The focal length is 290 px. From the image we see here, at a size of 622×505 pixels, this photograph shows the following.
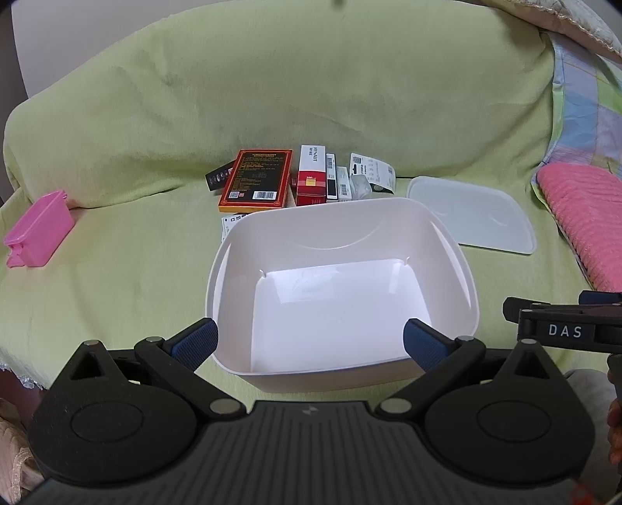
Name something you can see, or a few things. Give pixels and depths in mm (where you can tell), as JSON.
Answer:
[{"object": "pink container", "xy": [38, 228]}, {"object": "orange-bordered box", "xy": [255, 180], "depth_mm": 513}, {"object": "white bin", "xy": [342, 296], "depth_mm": 421}]

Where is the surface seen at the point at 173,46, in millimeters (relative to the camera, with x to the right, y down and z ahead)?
(-311, -466, 478)

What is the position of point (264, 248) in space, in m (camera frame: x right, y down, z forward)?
(-0.071, -0.008, 0.427)

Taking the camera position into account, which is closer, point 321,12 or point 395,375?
point 395,375

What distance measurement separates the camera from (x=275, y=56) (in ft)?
1.583

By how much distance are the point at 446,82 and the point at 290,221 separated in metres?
0.439

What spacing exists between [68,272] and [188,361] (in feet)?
2.303

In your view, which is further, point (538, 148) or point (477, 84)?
point (538, 148)

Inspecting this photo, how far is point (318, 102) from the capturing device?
54.2 cm

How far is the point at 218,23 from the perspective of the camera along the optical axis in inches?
17.50

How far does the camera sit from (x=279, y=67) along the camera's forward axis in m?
0.498

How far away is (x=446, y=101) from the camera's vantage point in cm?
50.5

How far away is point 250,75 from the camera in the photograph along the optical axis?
513 millimetres

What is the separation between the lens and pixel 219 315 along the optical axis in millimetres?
302

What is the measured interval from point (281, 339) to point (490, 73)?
653 millimetres

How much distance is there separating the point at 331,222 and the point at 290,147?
11.53 inches

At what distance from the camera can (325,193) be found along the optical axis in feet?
1.501

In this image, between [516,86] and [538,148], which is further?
[538,148]
